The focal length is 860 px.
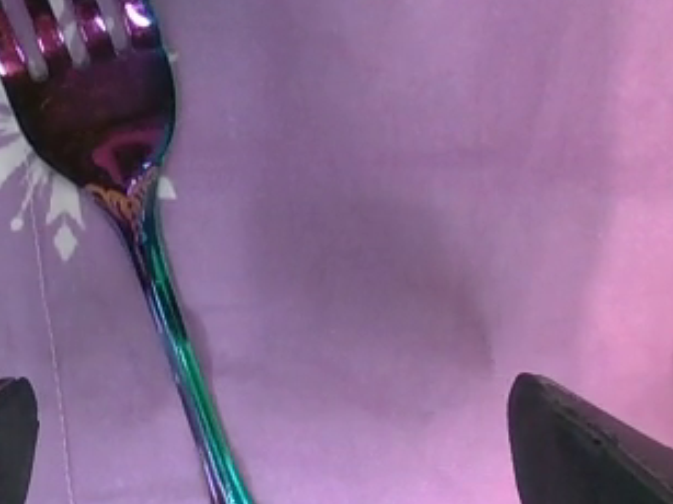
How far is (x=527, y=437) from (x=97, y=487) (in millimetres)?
86

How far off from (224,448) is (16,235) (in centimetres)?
5.8

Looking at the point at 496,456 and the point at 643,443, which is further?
the point at 496,456

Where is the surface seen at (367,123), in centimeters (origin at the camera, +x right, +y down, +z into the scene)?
(0.5, -2.1, 14.6)

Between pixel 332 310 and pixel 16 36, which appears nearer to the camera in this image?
pixel 16 36

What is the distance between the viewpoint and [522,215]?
0.158 metres

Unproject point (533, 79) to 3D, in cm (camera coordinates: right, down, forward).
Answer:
(3.3, -2.9, 14.8)

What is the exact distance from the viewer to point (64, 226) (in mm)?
145

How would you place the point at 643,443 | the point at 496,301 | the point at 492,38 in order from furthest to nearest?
the point at 496,301 → the point at 492,38 → the point at 643,443

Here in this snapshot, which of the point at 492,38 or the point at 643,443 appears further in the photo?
the point at 492,38

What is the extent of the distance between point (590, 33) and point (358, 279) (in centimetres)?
5.7

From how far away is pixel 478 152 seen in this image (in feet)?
0.497

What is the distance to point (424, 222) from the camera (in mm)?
155

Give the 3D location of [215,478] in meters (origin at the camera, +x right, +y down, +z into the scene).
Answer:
(-0.024, 0.046, 0.170)

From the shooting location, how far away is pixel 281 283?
156 mm

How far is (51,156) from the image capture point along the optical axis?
13.9 cm

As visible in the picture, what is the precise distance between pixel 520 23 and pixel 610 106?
0.022m

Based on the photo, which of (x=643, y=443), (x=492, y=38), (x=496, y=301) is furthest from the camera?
(x=496, y=301)

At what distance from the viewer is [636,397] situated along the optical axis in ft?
0.586

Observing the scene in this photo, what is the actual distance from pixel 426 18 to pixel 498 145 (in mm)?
26

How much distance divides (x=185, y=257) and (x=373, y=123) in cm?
4.0

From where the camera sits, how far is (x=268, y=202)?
0.149 m

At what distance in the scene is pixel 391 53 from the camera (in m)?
0.142
